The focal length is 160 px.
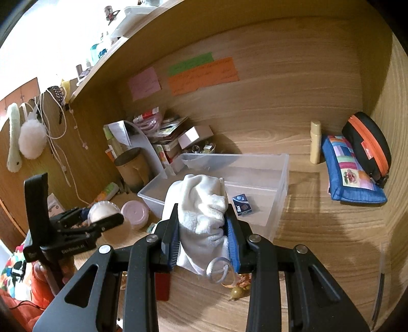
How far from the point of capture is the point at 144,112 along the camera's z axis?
1.678 ft

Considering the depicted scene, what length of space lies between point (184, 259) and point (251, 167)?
0.798 feet

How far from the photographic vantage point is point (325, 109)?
0.257m

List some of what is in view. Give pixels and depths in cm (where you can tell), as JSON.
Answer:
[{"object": "blue patchwork pouch", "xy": [352, 174]}, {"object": "black-orange case", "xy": [367, 146]}, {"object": "white cloth", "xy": [201, 204], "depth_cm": 10.4}, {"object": "pink-lidded jar", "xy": [135, 213], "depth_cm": 29.6}, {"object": "cream tube", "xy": [315, 143], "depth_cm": 27.6}]

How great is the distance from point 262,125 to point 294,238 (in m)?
0.277

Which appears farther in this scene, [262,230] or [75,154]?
[75,154]

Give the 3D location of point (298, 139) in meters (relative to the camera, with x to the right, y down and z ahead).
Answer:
(0.245, -0.074, 0.337)

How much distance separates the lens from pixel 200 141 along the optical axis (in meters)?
0.425

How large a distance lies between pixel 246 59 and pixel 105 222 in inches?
16.17

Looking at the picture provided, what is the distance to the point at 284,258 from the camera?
0.208 ft

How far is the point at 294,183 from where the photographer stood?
11.26 inches

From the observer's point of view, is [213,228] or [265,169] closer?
[213,228]

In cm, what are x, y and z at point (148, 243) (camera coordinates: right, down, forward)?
(-2.8, 3.8, 7.2)

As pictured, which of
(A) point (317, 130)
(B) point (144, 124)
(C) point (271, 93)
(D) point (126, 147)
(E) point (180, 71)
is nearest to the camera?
(A) point (317, 130)

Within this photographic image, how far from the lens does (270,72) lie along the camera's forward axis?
27.9cm

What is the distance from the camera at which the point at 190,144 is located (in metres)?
0.412

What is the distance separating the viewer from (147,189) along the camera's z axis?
312mm

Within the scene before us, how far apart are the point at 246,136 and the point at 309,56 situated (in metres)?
0.272
